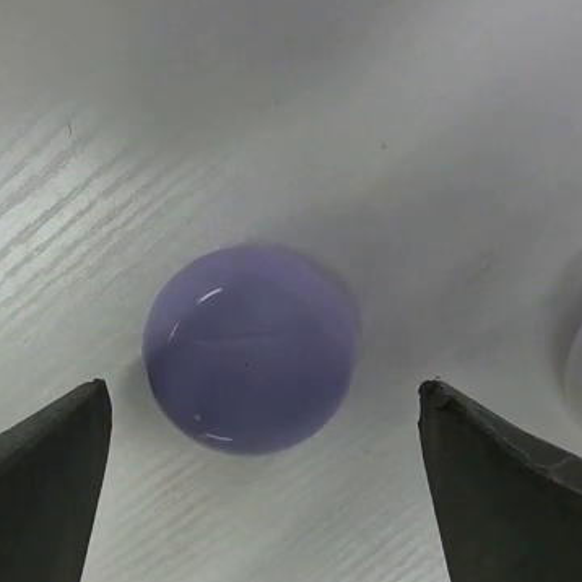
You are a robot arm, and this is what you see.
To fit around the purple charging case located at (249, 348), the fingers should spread 0.049 m.
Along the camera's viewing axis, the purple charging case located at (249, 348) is 0.141 m out.
